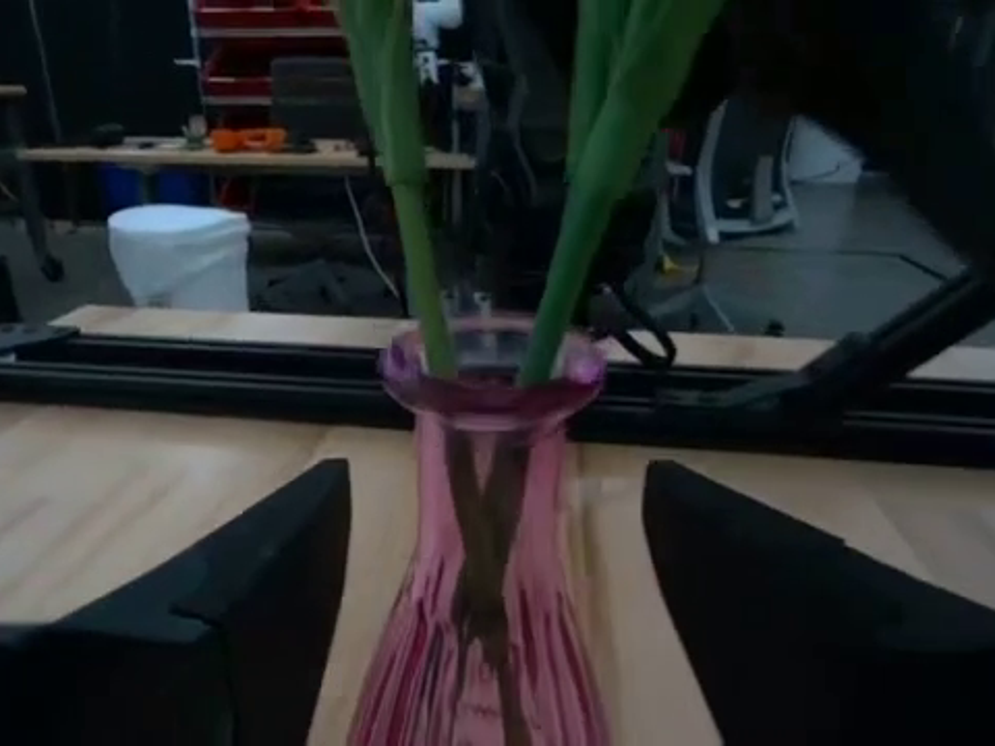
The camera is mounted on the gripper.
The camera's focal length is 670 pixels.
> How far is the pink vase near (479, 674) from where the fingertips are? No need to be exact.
3 cm
